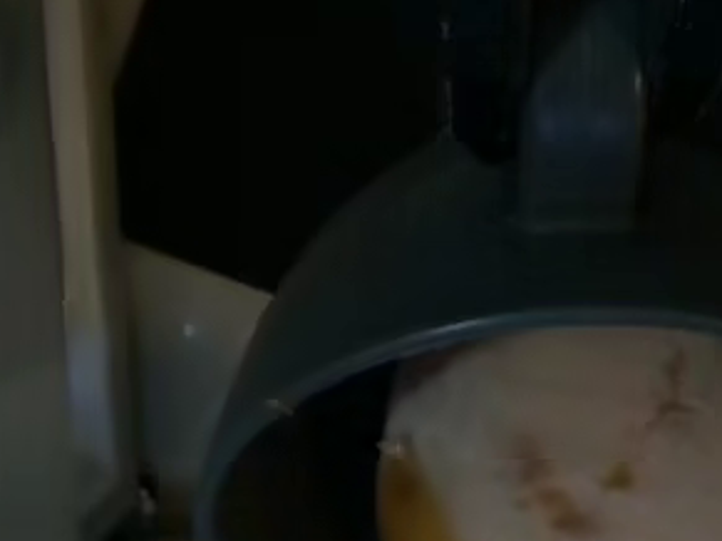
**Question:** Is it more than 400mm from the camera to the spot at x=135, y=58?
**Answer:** yes

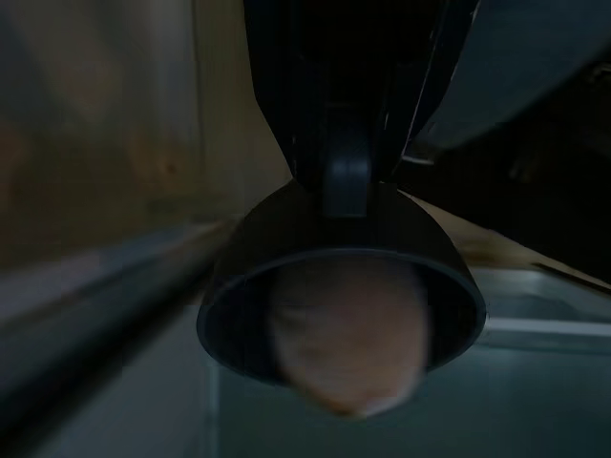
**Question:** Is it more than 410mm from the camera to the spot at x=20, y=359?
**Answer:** no

